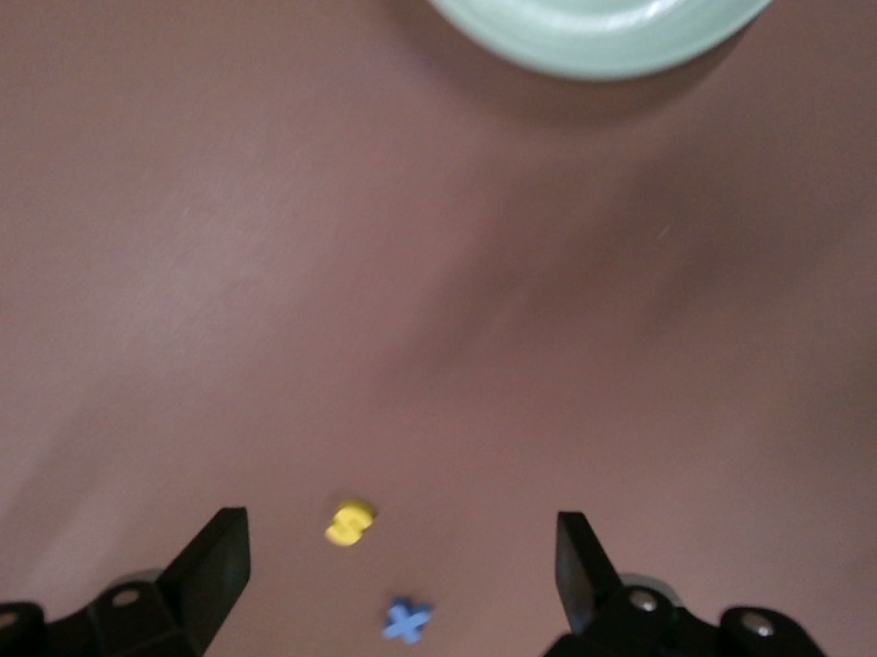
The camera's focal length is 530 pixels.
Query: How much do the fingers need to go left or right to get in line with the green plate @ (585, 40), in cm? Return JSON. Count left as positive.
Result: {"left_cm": -7.7}
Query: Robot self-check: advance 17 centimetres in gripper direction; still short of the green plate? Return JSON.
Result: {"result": false}
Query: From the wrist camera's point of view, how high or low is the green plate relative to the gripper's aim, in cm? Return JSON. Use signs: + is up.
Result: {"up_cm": 18.1}
